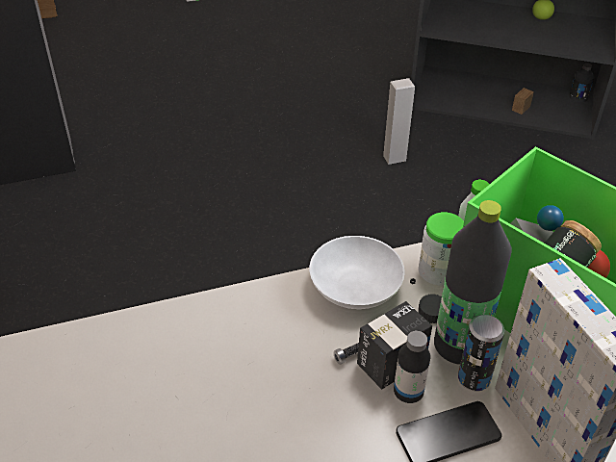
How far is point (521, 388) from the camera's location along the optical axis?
1228mm

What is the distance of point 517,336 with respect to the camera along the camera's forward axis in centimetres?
119.5

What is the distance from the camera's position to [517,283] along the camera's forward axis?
1.314 meters

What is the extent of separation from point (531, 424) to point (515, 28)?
1.963 meters

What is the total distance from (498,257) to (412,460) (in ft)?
1.069

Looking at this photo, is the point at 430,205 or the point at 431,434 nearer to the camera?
the point at 431,434

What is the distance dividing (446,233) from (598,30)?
181.5 centimetres

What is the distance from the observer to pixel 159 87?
3.149m

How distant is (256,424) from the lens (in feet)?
4.117

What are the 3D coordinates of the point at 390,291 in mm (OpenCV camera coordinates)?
(145, 106, 1432)

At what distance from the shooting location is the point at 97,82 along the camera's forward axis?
3.168 m

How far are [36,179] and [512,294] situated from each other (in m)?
1.910

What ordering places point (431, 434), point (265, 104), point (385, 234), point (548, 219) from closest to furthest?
point (431, 434)
point (548, 219)
point (385, 234)
point (265, 104)

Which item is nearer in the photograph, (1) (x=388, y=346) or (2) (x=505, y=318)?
(1) (x=388, y=346)

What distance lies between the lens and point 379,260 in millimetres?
1483

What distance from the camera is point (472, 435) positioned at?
1.236m

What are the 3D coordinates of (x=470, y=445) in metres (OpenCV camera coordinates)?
(0.244, 0.322, 1.224)

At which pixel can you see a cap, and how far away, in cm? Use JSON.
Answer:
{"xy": [429, 307], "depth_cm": 140.3}
